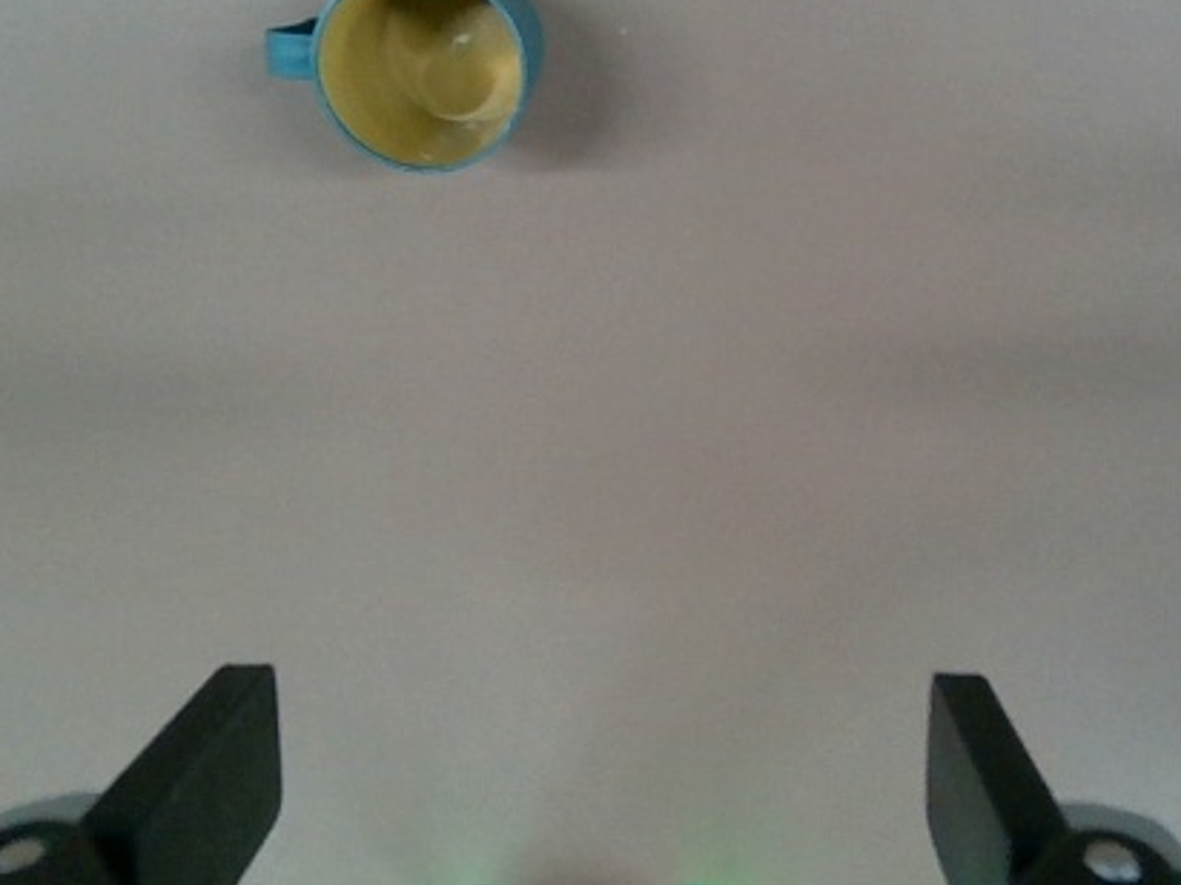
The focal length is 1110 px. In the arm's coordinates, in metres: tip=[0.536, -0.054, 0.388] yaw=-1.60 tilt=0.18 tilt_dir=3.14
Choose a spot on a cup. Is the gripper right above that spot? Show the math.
Cup: pixel (422, 52)
Where the gripper would land: (651, 180)
Offset right in the picture ≈ -0.105 m
Offset up in the picture ≈ 0.062 m
Picture right, in the arm's axes = (cos(yaw), sin(yaw)) = (cos(-1.60), sin(-1.60)) = (-0.029, -1.000)
Picture up, in the arm's axes = (-sin(yaw), cos(yaw)) = (1.000, -0.029)
Move = offset right × picture right + offset up × picture up = -0.105 × (-0.029, -1.000) + 0.062 × (1.000, -0.029) = (0.065, 0.103) m
New position = tip + move = (0.536, -0.054) + (0.065, 0.103) = (0.601, 0.049) m
Length of the move = √(0.065² + 0.103²) = 0.122 m
Lined up (within 0.02 m)? 0.122 ≥ 0.02, so no
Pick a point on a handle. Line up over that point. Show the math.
Handle: pixel (288, 44)
Where the gripper would land: (651, 180)
Offset right in the picture ≈ -0.140 m
Offset up in the picture ≈ 0.073 m
Picture right, in the arm's axes = (cos(yaw), sin(yaw)) = (cos(-1.60), sin(-1.60)) = (-0.029, -1.000)
Picture up, in the arm's axes = (-sin(yaw), cos(yaw)) = (1.000, -0.029)
Move = offset right × picture right + offset up × picture up = -0.140 × (-0.029, -1.000) + 0.073 × (1.000, -0.029) = (0.077, 0.138) m
New position = tip + move = (0.536, -0.054) + (0.077, 0.138) = (0.613, 0.084) m
Length of the move = √(0.077² + 0.138²) = 0.158 m
Lined up before the move (within 0.02 m)? 0.158 ≥ 0.02, so no
